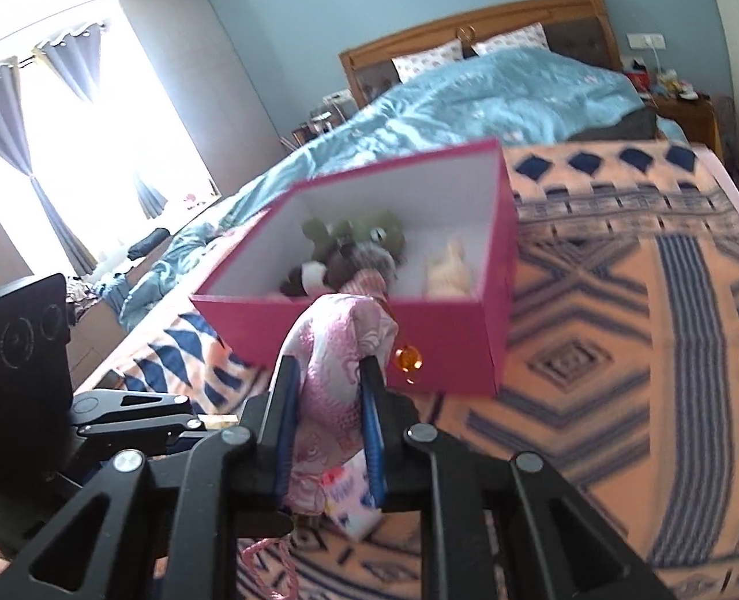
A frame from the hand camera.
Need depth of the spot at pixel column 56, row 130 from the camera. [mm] 1482 millimetres
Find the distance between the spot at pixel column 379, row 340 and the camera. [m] 0.124 metres
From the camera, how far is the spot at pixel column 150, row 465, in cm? 6.4 centimetres
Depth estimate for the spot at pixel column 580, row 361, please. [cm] 24.1 centimetres
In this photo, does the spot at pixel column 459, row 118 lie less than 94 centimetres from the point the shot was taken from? No
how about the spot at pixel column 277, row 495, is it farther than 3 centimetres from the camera Yes
